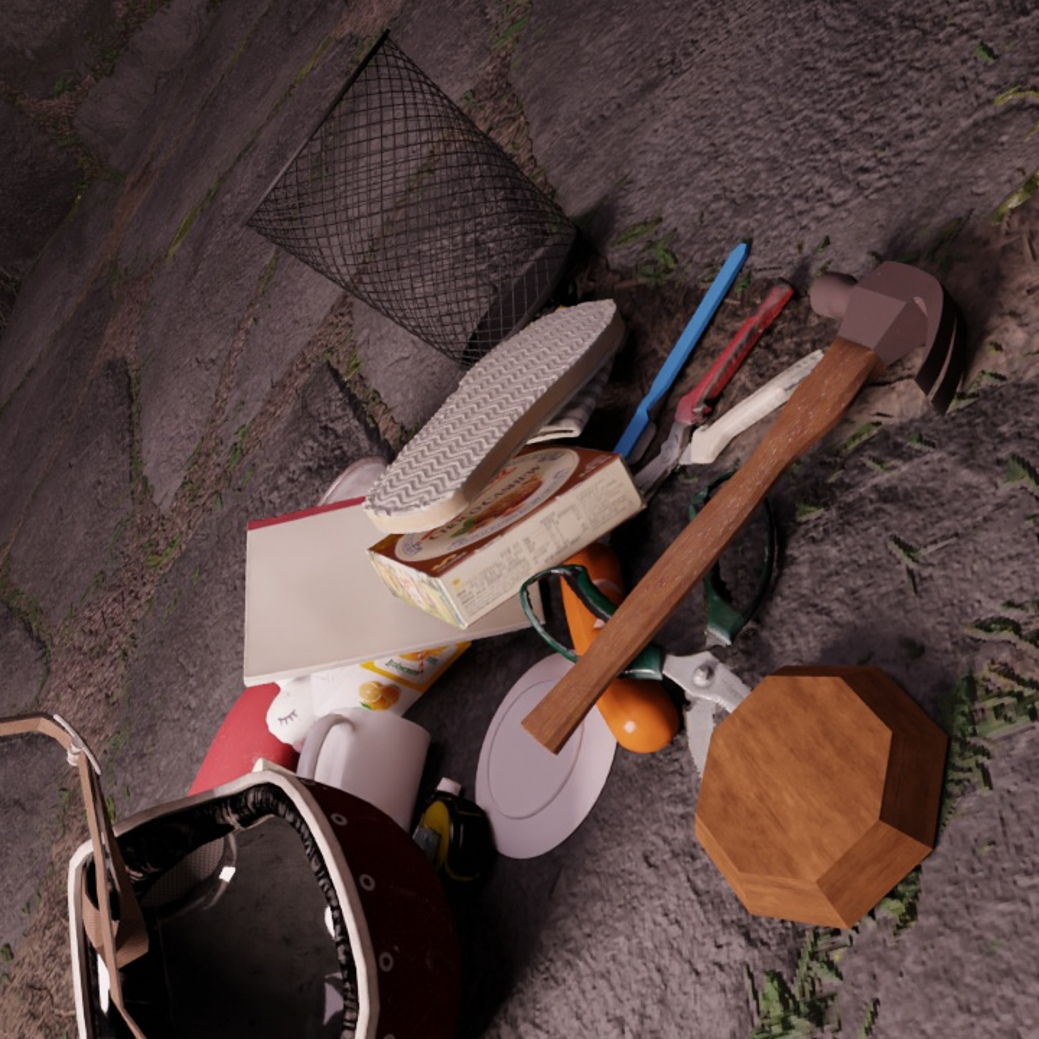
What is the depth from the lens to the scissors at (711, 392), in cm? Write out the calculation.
Edge pixels: (793, 293), (637, 483)
Actual span across the view ≈ 15.2 cm
Span in the image = sqrt((793 - 637)^2 + (483 - 293)^2) = 246 px
Focal length ≈ 1320 px
Depth = focal length * actual span / span in the image = 1320 * 15.2 / 246 = 81.6 cm
